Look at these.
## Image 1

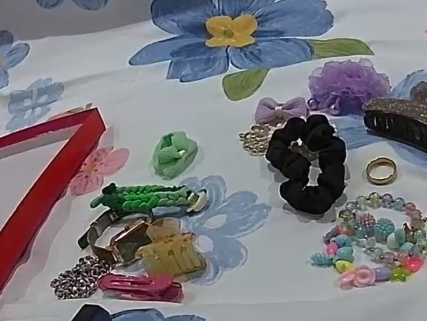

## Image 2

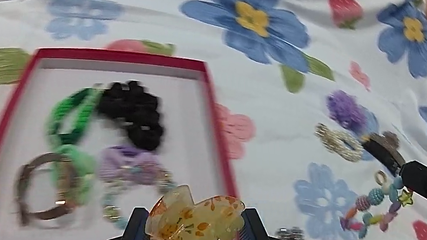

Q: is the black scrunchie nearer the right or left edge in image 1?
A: Right.
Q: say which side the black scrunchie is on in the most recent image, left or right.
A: Left.
